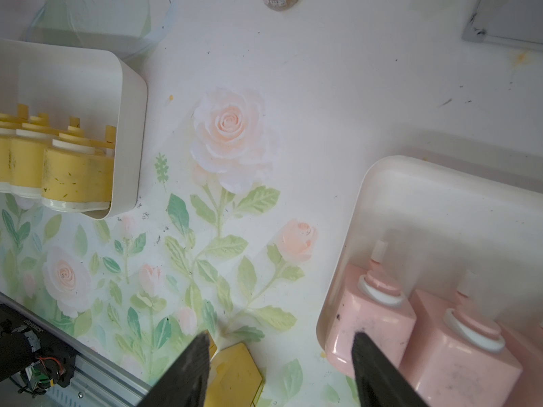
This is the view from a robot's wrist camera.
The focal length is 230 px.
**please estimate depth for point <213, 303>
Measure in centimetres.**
about 30.2 cm

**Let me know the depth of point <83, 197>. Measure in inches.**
about 10.4 in

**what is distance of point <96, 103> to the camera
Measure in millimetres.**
about 337 mm

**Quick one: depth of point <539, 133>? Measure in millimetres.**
about 187 mm

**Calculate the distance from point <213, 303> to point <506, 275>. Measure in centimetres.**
about 31.6 cm

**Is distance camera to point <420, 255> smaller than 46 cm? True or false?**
true

